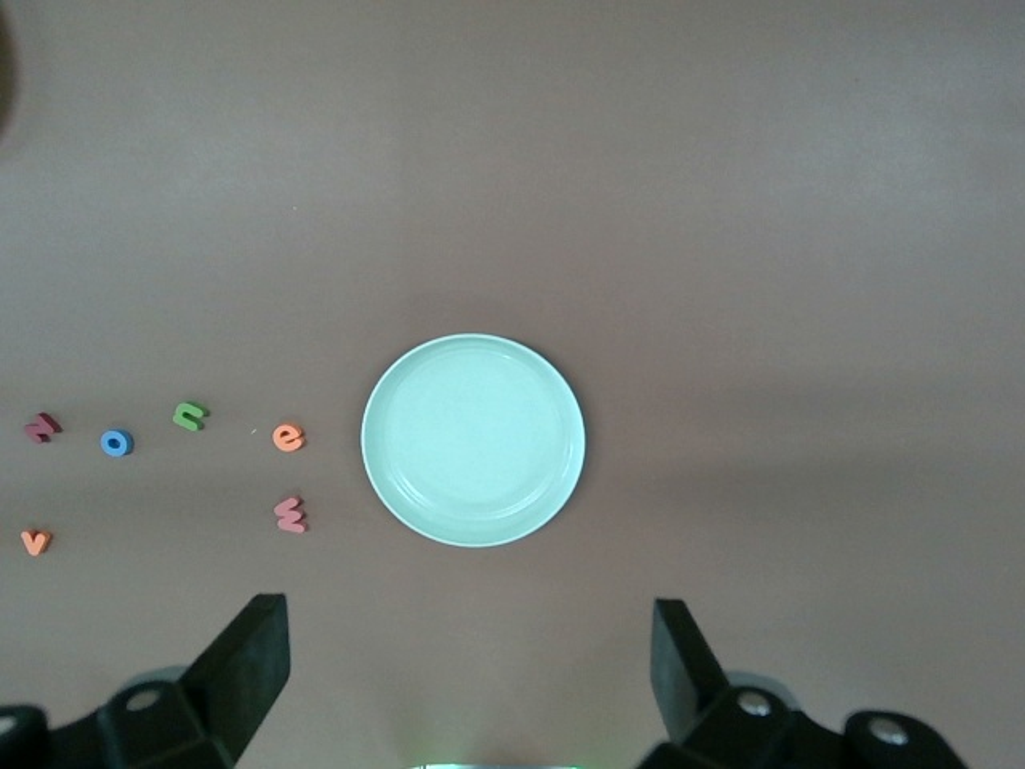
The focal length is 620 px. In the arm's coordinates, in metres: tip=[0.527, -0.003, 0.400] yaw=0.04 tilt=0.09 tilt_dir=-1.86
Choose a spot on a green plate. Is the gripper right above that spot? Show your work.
Green plate: at (473, 441)
Where the gripper would land: (511, 366)
Offset right in the image ≈ -0.037 m
Offset up in the image ≈ -0.070 m
Image right, in the arm's axes = (cos(yaw), sin(yaw)) = (cos(0.04), sin(0.04)) = (0.999, 0.040)
Image up, in the arm's axes = (-sin(yaw), cos(yaw)) = (-0.040, 0.999)
Move = offset right × image right + offset up × image up = -0.037 × (0.999, 0.040) + (-0.070) × (-0.040, 0.999) = (-0.034, -0.071) m
Goal = tip + move = (0.527, -0.003) + (-0.034, -0.071) = (0.493, -0.074) m
Length of the move = √((-0.034)² + (-0.071)²) = 0.079 m
Lined up (within 0.02 m)? 0.079 ≥ 0.02, so no
